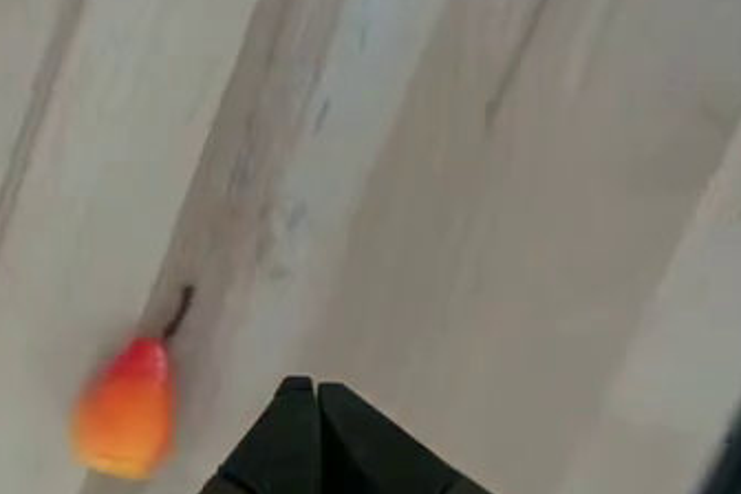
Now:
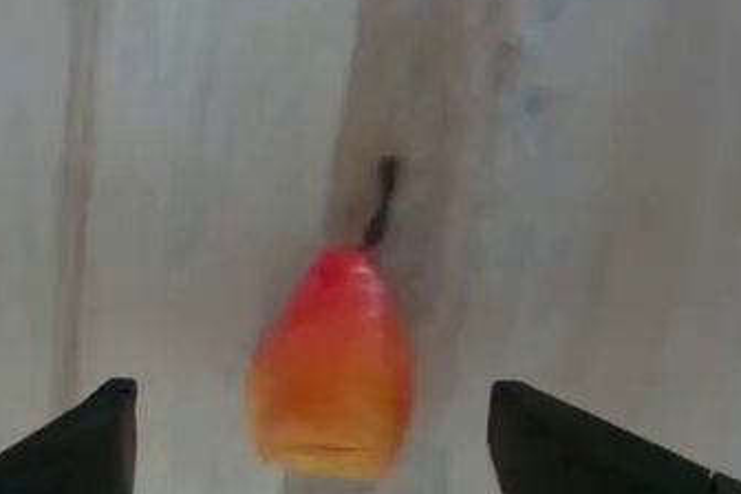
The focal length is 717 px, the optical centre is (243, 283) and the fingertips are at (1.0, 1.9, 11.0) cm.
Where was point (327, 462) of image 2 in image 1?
[114, 465]
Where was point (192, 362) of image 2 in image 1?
[42, 390]
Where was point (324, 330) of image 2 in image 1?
[127, 385]
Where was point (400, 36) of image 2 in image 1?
[207, 219]
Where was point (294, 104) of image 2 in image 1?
[138, 243]
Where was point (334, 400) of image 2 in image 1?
[124, 428]
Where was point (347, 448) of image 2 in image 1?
[126, 459]
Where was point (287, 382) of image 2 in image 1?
[99, 413]
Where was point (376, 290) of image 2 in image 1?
[163, 365]
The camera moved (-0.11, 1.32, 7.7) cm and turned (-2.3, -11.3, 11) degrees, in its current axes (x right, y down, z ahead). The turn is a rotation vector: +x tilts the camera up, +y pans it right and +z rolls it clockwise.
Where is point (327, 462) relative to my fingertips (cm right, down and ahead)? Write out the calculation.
Same point in image 1: (114, 465)
Lens distortion: small
Corrected for the turn = (114, 465) rotated by (2.3, 11.3, -11) degrees = (290, 440)
Disparity in x = 290 - 327 = -37 px
Pixels from centre = 290 - 243 = 47 px
Depth = (focal length * move right - pixels from centre * move ahead) / disparity = (717 * (-0.11) - 47 * 7.7) / (-37) = (-78.87 - 361.9) / (-37) = -440.77 / (-37) = 11.9 cm
Right of the camera = (x - centre x) * depth / focal length = (327 - 243) * 11.9 / 717 = 1.4 cm
Down from the camera = (y - centre y) * depth / focal length = (462 - 283) * 11.9 / 717 = 3.0 cm
Offset = (right, down, depth) - fingertips = (1.4, 3.0, 11.9) - (1.0, 1.9, 11.0) = (0.4, 1.1, 0.9) cm
Would the fingertips close on that exact spot? maybe
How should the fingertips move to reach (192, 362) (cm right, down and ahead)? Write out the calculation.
Same point in image 1: (42, 390)
Lens distortion: small, but the parallax is too slight for a reliable depth
Estimated depth: about 13.3 cm
Right of the camera = (x - centre x) * depth / focal length = (192 - 243) * 13.3 / 717 = -0.9 cm
Down from the camera = (y - centre y) * depth / focal length = (362 - 283) * 13.3 / 717 = 1.5 cm
Offset = (right, down, depth) - fingertips = (-0.9, 1.5, 13.3) - (1.0, 1.9, 11.0) = (-1.9, -0.4, 2.3) cm
Would the fingertips close on that exact spot? no
